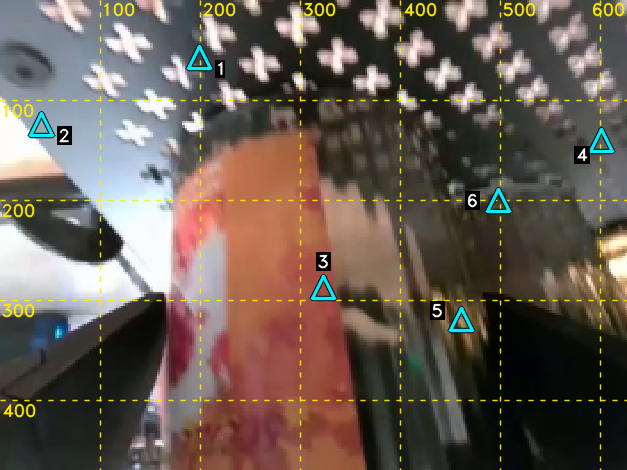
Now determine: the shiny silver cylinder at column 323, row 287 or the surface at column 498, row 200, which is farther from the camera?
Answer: I think the surface at column 498, row 200.
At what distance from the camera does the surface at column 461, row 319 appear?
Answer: I'd say 8.3 cm.
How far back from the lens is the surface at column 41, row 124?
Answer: Estimated at 9.4 cm.
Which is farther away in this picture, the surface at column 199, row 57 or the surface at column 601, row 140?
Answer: That's the surface at column 601, row 140.
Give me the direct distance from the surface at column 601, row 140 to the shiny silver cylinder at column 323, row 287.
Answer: Around 10.8 cm, point to point.
